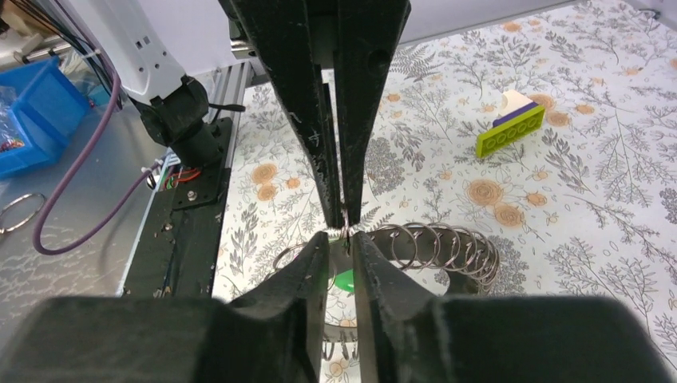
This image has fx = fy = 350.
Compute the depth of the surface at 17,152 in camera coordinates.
Approx. 61.4 centimeters.

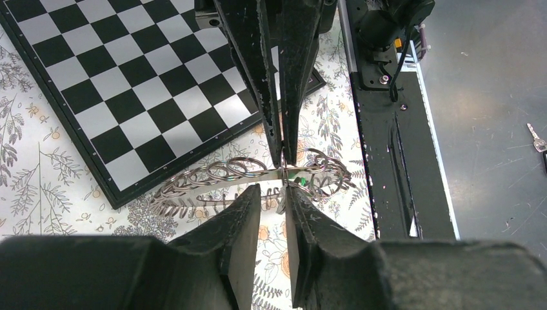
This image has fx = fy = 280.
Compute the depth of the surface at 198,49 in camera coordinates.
Approx. 37.6 centimeters.

